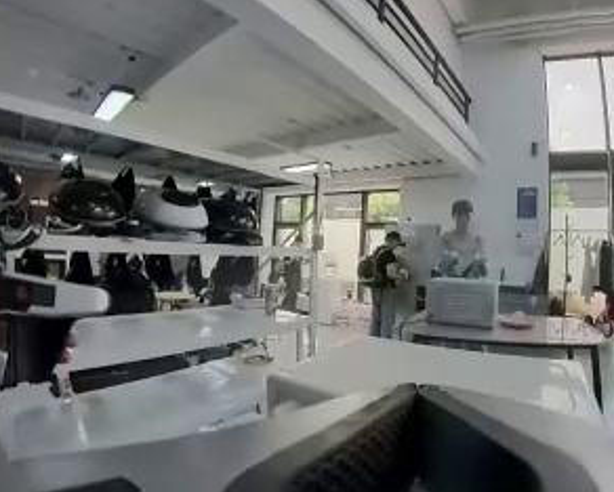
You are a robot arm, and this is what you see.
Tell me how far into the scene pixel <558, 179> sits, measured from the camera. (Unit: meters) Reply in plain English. The camera is separated from pixel <558, 179> by 3.659m.
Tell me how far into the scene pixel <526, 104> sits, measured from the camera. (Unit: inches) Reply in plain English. Pixel <526, 104> is at a depth of 153.3in.
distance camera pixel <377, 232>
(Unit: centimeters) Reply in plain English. Seen from the camera, pixel <377, 232> lies at a depth of 612.1cm.
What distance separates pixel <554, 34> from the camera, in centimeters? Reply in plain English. Looking through the camera, pixel <554, 34> is about 338.7cm away.
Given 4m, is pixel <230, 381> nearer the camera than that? yep
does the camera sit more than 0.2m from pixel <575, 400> yep
